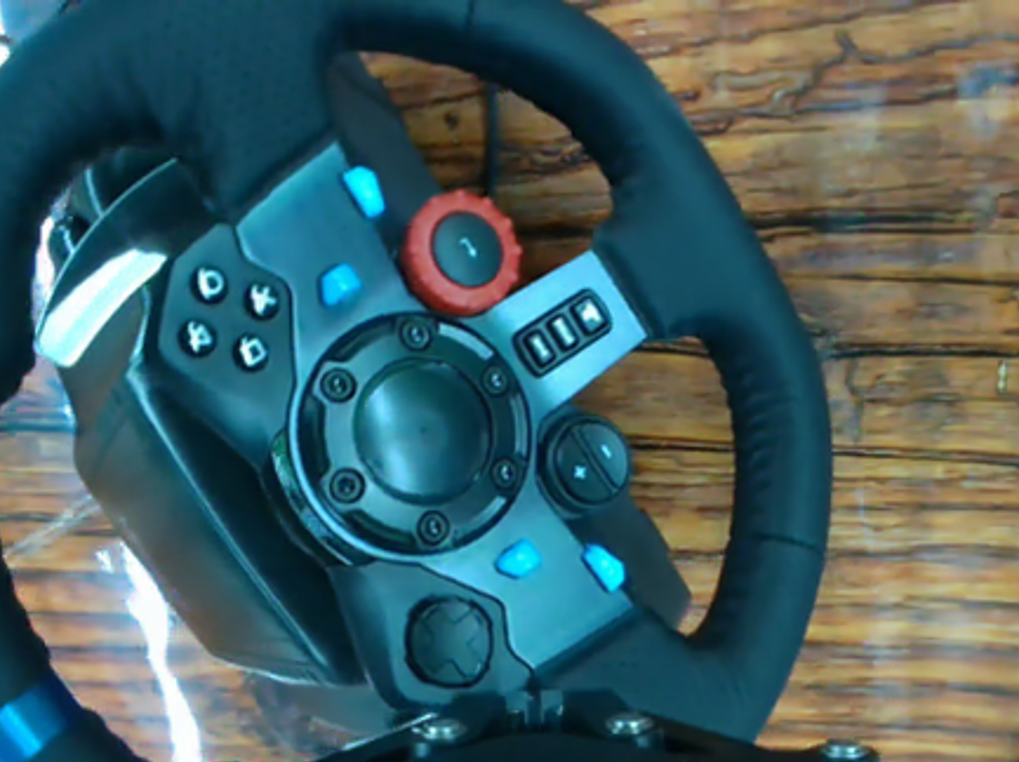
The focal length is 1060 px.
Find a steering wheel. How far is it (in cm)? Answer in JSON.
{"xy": [187, 78], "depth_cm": 27.3}
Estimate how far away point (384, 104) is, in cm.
40.7
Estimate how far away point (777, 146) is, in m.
0.419
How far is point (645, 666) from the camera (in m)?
0.320
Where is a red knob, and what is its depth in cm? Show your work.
Position in the image: (464, 250)
Edge pixels: (418, 212), (503, 297)
Size in the image = √((503 − 418)² + (297 − 212)²) = 120 px
Actual size ≈ 3.4 cm
Depth = focal length × actual size / size in the image = 1060 × 3.4 / 120 = 30.0 cm
